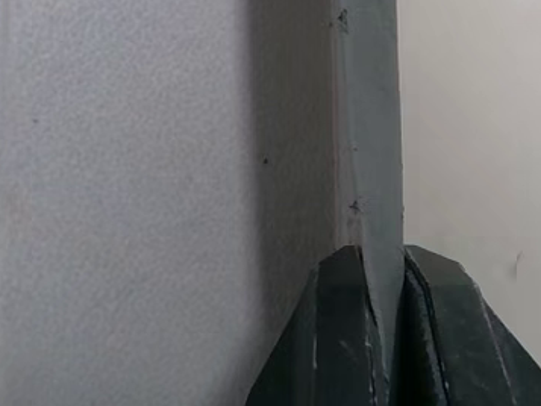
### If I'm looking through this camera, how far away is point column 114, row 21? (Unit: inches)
About 4.4 in from the camera.

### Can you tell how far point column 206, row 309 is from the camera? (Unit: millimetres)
Point column 206, row 309 sits about 100 mm away.

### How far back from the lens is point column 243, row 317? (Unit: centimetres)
Looks like 9.8 cm.

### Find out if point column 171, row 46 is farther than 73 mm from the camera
Yes.

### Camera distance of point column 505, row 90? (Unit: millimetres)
Close to 122 mm.

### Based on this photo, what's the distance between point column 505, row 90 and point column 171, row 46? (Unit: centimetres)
Looks like 6.8 cm.

